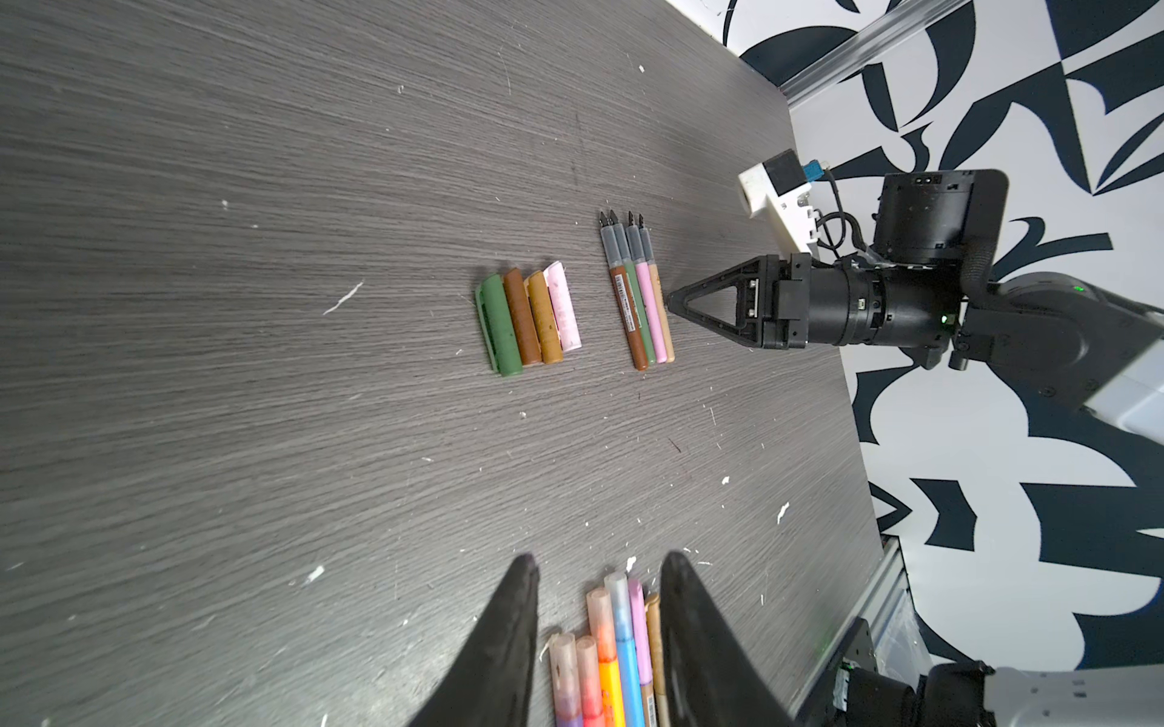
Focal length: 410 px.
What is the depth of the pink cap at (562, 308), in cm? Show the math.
Actual span ≈ 5.7 cm
Endpoints: (552, 264), (572, 349)
Span in the image = √((572 - 552)² + (349 - 264)²) = 87 px
Depth = focal length · actual span / span in the image = 410 · 5.7 / 87 = 26.9 cm
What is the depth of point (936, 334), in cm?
29.9
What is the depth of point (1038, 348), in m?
0.248
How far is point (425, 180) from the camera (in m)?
0.240
